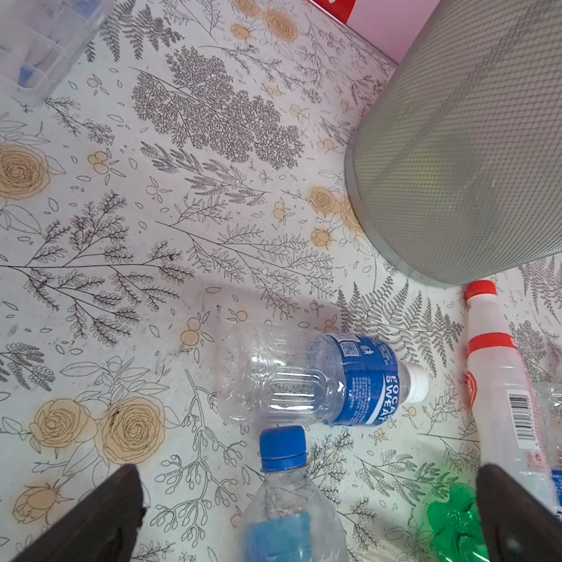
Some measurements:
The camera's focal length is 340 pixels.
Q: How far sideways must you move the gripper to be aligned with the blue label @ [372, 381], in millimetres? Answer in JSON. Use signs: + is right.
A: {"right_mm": 44}
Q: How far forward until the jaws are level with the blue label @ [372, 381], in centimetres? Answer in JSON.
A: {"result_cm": 12.3}
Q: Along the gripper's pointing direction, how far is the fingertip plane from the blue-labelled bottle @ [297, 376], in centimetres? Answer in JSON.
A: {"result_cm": 11.7}
